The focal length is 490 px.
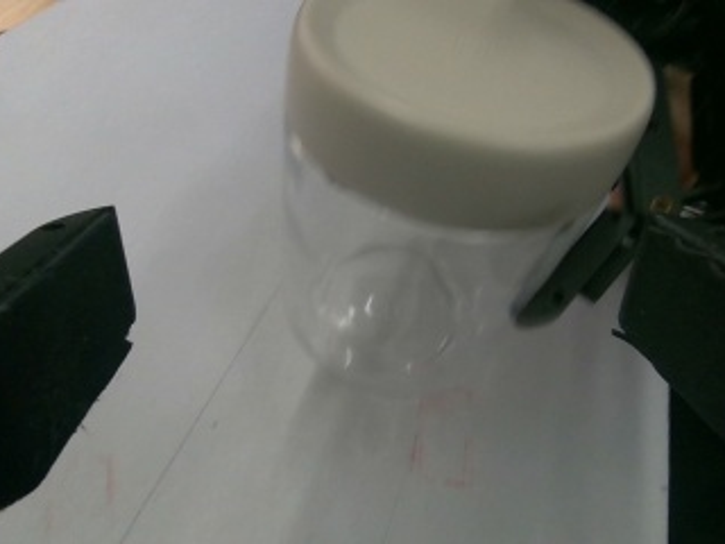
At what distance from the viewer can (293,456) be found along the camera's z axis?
210mm

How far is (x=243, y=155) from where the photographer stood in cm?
31.8

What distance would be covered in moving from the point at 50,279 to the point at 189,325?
0.18m

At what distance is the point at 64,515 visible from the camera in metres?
0.19

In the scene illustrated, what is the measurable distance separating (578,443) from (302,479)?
0.13m

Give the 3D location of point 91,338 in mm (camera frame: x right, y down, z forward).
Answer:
(-41, 10, 72)

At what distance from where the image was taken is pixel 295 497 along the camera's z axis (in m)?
0.20

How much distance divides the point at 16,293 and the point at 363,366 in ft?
0.62

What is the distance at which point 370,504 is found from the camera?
0.663 ft

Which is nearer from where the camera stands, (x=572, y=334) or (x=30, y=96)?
(x=572, y=334)

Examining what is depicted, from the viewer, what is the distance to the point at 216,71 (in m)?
0.37

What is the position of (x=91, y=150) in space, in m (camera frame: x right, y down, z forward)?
(-0.172, -0.077, 0.305)

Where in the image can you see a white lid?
[467,103]

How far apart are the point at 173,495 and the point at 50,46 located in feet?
1.15

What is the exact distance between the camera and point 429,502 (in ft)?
0.67

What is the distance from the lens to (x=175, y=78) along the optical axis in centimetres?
35.9

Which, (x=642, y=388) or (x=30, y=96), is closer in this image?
(x=642, y=388)

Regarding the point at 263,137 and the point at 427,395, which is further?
the point at 263,137
